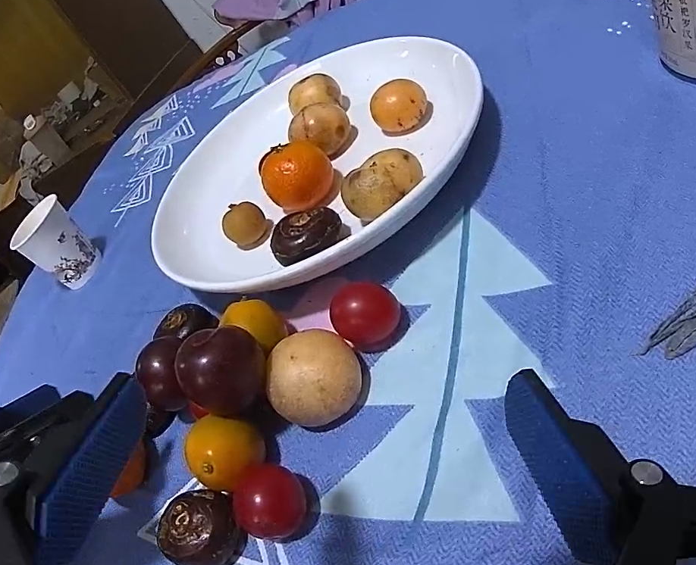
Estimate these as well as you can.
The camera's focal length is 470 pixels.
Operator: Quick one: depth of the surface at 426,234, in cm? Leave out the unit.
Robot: 25.0
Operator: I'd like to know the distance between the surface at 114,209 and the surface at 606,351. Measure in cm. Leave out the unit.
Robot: 53.0
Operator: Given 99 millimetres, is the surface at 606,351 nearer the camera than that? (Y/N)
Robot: N.
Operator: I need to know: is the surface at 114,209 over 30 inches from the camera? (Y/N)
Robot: N.
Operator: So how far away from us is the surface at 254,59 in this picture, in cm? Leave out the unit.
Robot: 57.1
